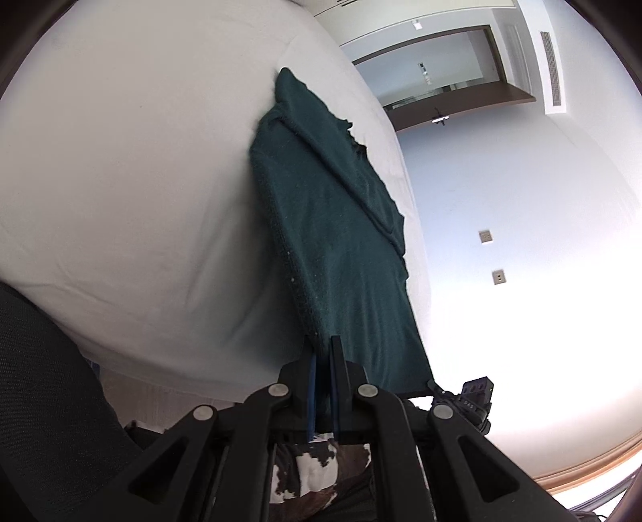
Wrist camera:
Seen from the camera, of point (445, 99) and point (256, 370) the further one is point (445, 99).
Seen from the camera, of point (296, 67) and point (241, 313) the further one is point (296, 67).
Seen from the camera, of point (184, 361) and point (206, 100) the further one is point (206, 100).
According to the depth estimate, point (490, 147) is 162 centimeters from the camera.
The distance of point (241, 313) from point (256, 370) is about 4 centimeters.
